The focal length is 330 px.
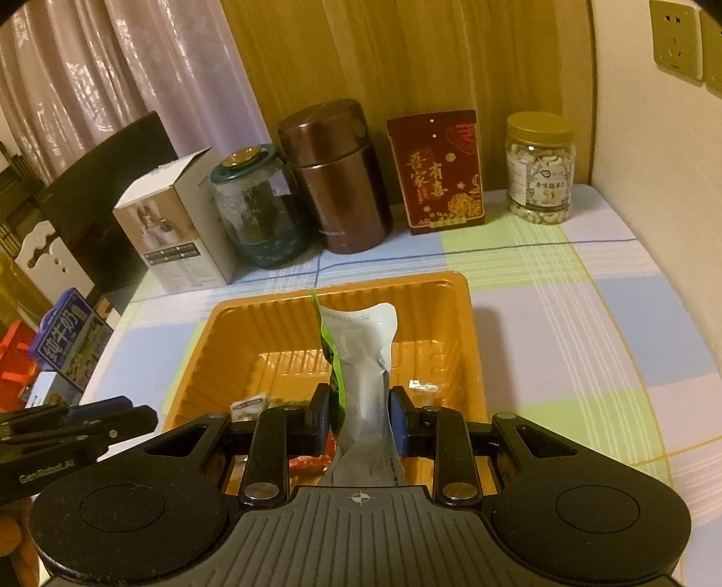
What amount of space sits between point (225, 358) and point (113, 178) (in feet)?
1.83

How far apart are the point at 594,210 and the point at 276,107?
492mm

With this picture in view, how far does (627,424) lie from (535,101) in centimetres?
43.3

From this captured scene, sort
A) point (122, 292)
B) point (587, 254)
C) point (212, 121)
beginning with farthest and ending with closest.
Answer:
point (212, 121), point (122, 292), point (587, 254)

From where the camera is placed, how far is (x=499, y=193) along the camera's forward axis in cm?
48.0

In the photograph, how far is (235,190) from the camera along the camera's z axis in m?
0.39

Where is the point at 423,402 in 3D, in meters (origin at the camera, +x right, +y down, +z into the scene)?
(0.054, 0.078, 0.285)

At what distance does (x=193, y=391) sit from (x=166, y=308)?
263 millimetres

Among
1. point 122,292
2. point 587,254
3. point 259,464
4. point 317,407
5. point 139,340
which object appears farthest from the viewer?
point 122,292

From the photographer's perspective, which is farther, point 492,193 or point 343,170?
point 492,193

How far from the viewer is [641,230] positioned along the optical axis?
340 mm

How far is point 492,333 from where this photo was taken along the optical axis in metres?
0.32

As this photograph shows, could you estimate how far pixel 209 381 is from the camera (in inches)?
12.39

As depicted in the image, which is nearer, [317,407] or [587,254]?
[317,407]

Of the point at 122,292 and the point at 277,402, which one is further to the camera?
the point at 122,292

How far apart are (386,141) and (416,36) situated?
162 mm

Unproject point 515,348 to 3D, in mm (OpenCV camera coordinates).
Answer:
(148, 35, 302)

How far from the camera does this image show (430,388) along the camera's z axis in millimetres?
294

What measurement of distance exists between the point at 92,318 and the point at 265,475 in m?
1.00

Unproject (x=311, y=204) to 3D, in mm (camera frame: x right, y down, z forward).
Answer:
(-65, -142, 426)

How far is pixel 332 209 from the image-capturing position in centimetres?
41.7

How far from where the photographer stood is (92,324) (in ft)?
2.41

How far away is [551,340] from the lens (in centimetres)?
29.6
